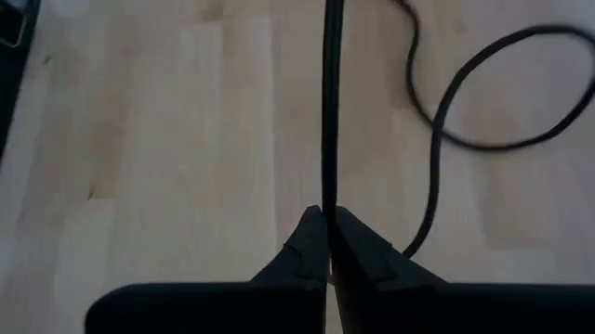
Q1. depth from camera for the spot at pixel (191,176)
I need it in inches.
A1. Roughly 8.5 in from the viewpoint.

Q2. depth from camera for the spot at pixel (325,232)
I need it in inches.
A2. Roughly 3.2 in from the viewpoint.

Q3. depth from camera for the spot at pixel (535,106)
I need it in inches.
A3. Roughly 7.5 in from the viewpoint.

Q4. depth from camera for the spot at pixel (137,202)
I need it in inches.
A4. Roughly 8.5 in from the viewpoint.

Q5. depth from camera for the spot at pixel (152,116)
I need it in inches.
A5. Roughly 9.3 in from the viewpoint.

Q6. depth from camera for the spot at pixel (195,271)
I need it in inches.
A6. Roughly 7.6 in from the viewpoint.

